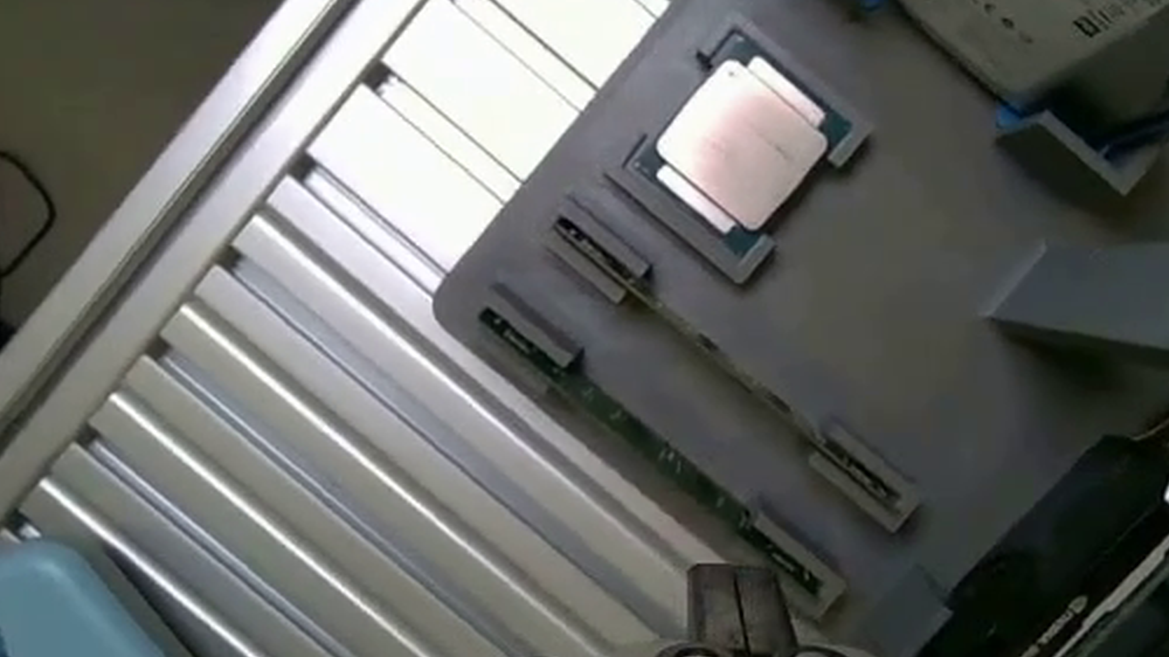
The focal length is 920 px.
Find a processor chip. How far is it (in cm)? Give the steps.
Pixel: (744, 146)
Opposite edges: (690, 98), (798, 184)
Size in pixels = √((798 − 690)² + (184 − 98)²) = 138 px
Actual size ≈ 4.2 cm
Distance = focal length × actual size / size in pixels = 920 × 4.2 / 138 = 28.0 cm
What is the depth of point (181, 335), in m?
0.31
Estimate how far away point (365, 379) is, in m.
0.31
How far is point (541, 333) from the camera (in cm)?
28.1
